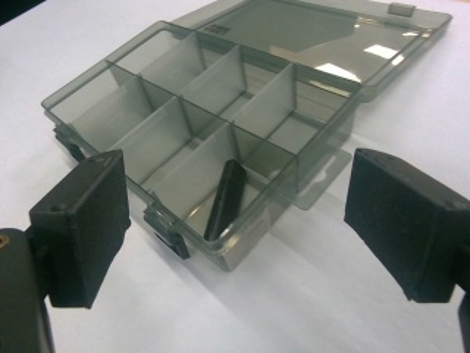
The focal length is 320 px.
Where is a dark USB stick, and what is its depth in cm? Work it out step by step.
Pixel: (228, 202)
Endpoints: (215, 199), (239, 205)
Span in pixels = √((239 - 215)² + (205 - 199)²) = 25 px
Actual span ≈ 1.5 cm
Distance from the camera = focal length × actual span / span in pixels = 320 × 1.5 / 25 = 19.2 cm
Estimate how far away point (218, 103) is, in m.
0.247
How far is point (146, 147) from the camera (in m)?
0.215
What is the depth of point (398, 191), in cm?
8.1
